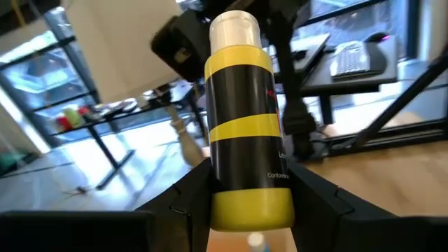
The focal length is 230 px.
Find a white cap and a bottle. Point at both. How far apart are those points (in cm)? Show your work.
White cap: pixel (234, 26), depth ~ 10.7 cm
Bottle: pixel (253, 207), depth ~ 7.9 cm
Offset in the image plane ~ 7.6 cm
Depth offset = 10.7 - 7.9 = 2.8 cm
Total distance = sqrt(offset in the image plane**2 + depth offset**2) = sqrt(7.6**2 + 2.8**2) = 8.1 cm
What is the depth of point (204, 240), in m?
0.08
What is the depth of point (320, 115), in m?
1.58
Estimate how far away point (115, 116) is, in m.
2.14
